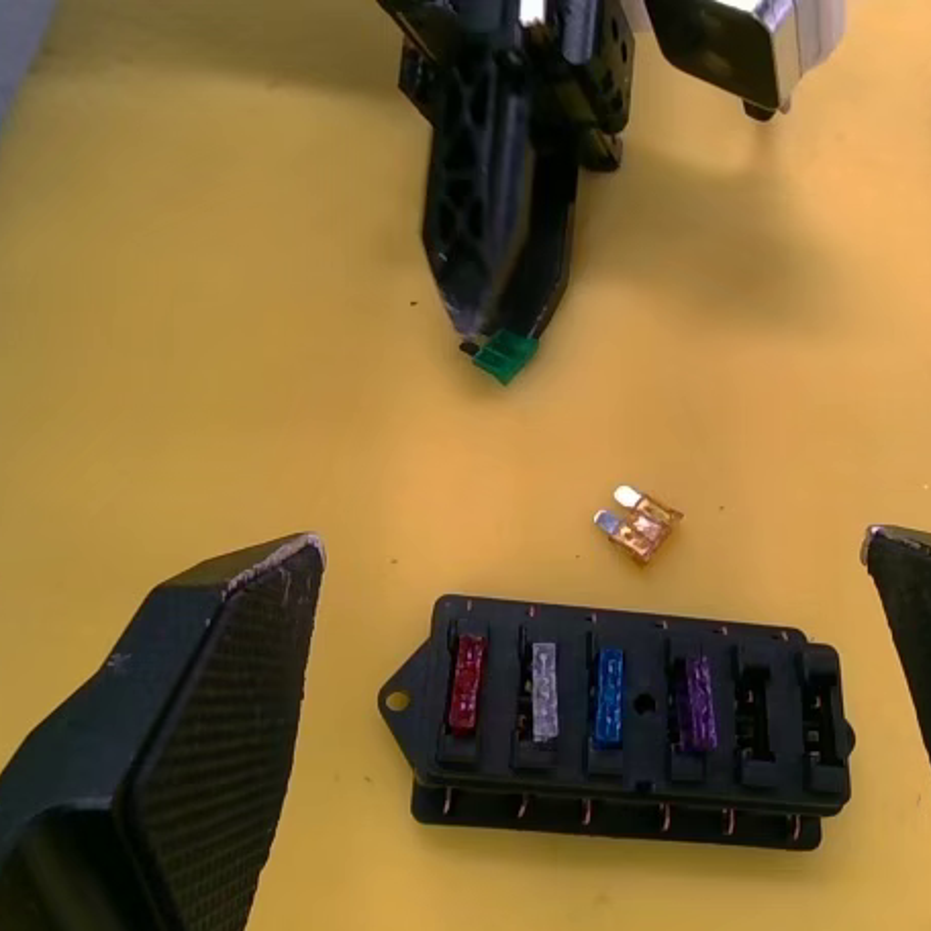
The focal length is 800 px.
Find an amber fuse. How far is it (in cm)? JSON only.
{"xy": [642, 527], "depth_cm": 21.0}
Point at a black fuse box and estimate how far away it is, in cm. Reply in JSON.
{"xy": [625, 715], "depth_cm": 16.6}
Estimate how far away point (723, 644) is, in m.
0.176
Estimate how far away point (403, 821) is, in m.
0.175
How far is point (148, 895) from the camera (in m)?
0.059
